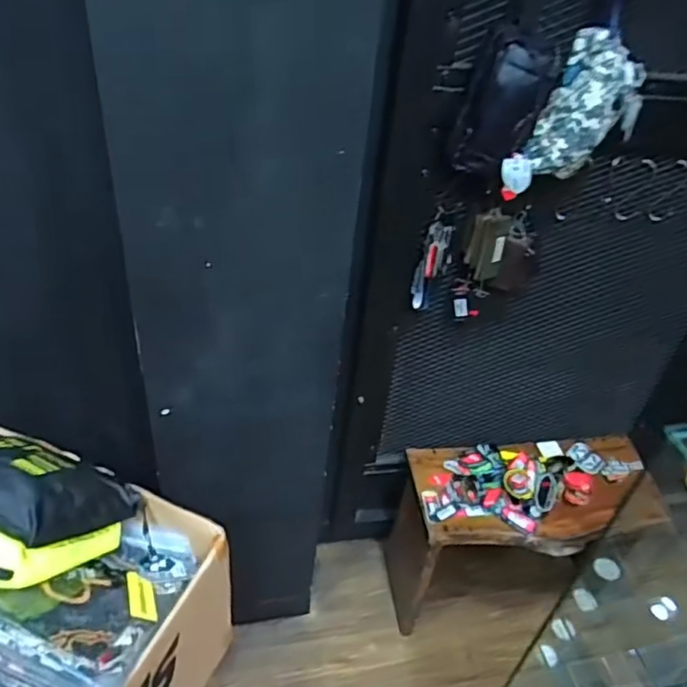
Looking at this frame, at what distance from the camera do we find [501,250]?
3.756 ft

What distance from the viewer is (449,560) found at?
1.773 m

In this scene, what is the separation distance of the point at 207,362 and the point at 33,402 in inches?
16.86

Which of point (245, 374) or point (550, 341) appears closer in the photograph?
point (245, 374)

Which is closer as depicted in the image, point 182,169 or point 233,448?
point 182,169

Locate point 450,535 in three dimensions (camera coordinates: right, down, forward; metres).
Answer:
(0.241, 0.432, 1.352)

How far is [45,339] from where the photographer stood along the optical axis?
113.3 centimetres

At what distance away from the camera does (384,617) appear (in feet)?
5.704

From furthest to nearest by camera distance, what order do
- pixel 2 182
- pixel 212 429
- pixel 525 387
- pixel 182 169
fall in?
1. pixel 525 387
2. pixel 212 429
3. pixel 2 182
4. pixel 182 169

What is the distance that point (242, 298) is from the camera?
932 millimetres

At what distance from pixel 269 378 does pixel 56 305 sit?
1.374 feet

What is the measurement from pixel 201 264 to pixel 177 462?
0.453m

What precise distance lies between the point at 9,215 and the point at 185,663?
2.565 feet

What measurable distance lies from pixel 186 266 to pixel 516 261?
0.668 m

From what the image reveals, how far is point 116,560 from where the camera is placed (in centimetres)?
94.7

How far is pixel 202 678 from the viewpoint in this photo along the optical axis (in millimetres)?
1019

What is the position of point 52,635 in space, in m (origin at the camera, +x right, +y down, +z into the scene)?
(-0.356, 0.358, 0.734)

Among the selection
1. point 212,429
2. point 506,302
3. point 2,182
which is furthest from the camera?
point 506,302

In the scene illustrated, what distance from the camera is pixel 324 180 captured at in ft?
2.770

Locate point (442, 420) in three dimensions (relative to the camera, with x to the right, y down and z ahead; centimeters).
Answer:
(25.8, 20.0, 156.6)

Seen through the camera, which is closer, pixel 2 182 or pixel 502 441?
pixel 2 182

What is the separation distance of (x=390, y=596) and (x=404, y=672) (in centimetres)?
22.5

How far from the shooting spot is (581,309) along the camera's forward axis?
4.600 ft
